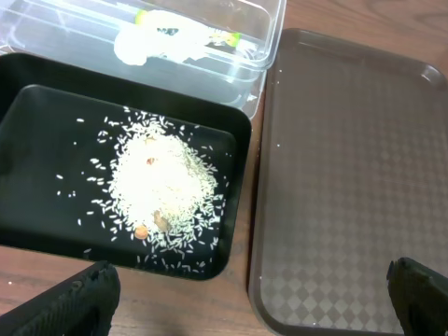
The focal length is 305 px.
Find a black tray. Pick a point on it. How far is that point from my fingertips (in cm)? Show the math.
Where the fingertips would meet: pixel (248, 276), depth ≈ 9.5 cm
Black tray: pixel (7, 121), depth ≈ 31.9 cm
Forward = object depth - fingertip depth = 31.9 - 9.5 = 22.4 cm
Right of the fingertips ≈ -25.9 cm
Down from the fingertips ≈ -8.4 cm
Total distance = √(forward² + right² + down²) = √(22.4² + (-25.9)² + (-8.4)²) = 35.3 cm
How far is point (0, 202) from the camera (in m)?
0.290
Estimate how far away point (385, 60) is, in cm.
48.1
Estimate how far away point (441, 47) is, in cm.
53.5
